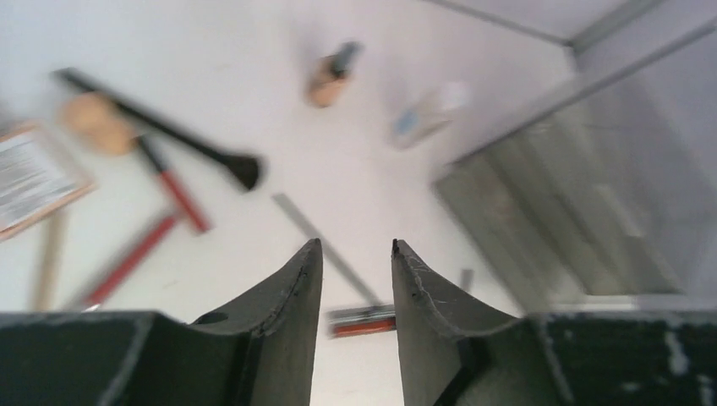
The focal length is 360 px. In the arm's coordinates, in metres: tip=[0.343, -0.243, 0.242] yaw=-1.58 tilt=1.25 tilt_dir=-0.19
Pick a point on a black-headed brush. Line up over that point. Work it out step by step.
Black-headed brush: pixel (161, 131)
Going straight down, the gripper lands at: (246, 291)
Error right in the picture ≈ -0.092 m
Error up in the picture ≈ 0.140 m
Picture right, in the arm's axes = (cos(yaw), sin(yaw)) = (cos(-1.58), sin(-1.58)) = (-0.009, -1.000)
Picture up, in the arm's axes = (-sin(yaw), cos(yaw)) = (1.000, -0.009)
Move = error right × picture right + error up × picture up = -0.092 × (-0.009, -1.000) + 0.140 × (1.000, -0.009) = (0.141, 0.091) m
Goal = tip + move = (0.343, -0.243) + (0.141, 0.091) = (0.484, -0.152) m
Distance to move = √(0.141² + 0.091²) = 0.168 m
Already lined up (within 0.02 m)? 0.168 ≥ 0.02, so no
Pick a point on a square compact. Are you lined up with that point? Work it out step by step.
Square compact: pixel (30, 178)
Going straight down, the gripper lands at: (246, 291)
Error right in the picture ≈ -0.174 m
Error up in the picture ≈ 0.079 m
Picture right, in the arm's axes = (cos(yaw), sin(yaw)) = (cos(-1.58), sin(-1.58)) = (-0.009, -1.000)
Picture up, in the arm's axes = (-sin(yaw), cos(yaw)) = (1.000, -0.009)
Move = error right × picture right + error up × picture up = -0.174 × (-0.009, -1.000) + 0.079 × (1.000, -0.009) = (0.081, 0.173) m
Goal = tip + move = (0.343, -0.243) + (0.081, 0.173) = (0.424, -0.070) m
Distance to move = √(0.081² + 0.173²) = 0.191 m
Lined up (within 0.02 m)? 0.191 ≥ 0.02, so no
